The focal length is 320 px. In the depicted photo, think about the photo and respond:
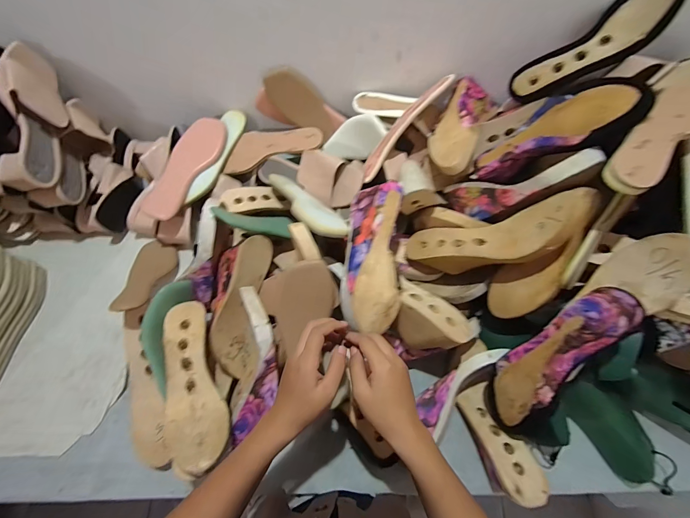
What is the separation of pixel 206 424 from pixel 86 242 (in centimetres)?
47.7

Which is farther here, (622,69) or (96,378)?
(96,378)

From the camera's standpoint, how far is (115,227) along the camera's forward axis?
2.055 ft

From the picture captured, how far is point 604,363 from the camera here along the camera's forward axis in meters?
0.471

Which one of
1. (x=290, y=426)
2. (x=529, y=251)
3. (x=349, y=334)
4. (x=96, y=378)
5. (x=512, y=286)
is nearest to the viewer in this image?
(x=290, y=426)

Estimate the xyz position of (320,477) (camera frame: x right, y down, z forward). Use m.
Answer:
(-0.038, 0.337, 0.490)

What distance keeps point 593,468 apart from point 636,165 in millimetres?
474

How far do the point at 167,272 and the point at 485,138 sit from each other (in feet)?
2.131

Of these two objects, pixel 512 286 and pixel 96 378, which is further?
pixel 96 378

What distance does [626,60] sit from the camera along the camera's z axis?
0.489m

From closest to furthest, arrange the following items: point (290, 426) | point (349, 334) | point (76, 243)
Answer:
point (290, 426) < point (349, 334) < point (76, 243)

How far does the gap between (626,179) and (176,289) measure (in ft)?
2.078

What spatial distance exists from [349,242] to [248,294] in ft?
0.565

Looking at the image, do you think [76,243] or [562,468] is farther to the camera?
[76,243]

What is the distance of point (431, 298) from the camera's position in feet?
1.609

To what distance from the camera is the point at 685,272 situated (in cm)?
38.7

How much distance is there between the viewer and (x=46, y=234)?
0.668 metres

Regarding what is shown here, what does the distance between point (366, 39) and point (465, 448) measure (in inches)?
27.74

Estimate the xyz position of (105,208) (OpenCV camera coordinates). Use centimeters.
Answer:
(-44.7, -9.3, 59.3)

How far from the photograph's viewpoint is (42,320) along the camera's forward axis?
0.591 m

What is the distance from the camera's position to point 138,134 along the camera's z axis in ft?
2.323

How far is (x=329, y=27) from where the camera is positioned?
53.0 cm

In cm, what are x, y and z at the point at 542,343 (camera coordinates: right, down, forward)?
(25.8, 11.0, 41.5)
